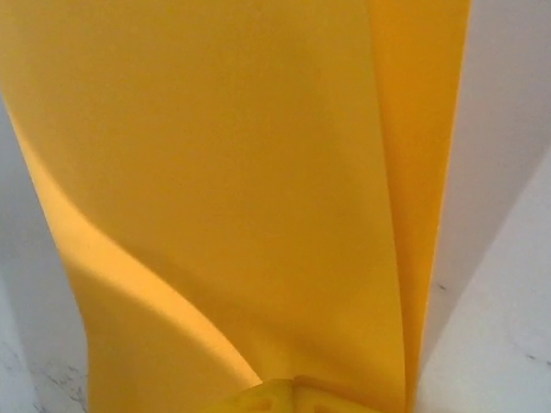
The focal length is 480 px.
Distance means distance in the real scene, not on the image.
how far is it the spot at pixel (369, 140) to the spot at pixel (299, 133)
0.5 in.
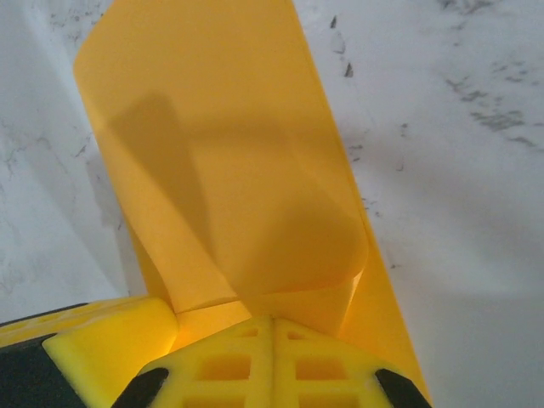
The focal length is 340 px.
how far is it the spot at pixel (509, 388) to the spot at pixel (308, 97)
2.7 in.
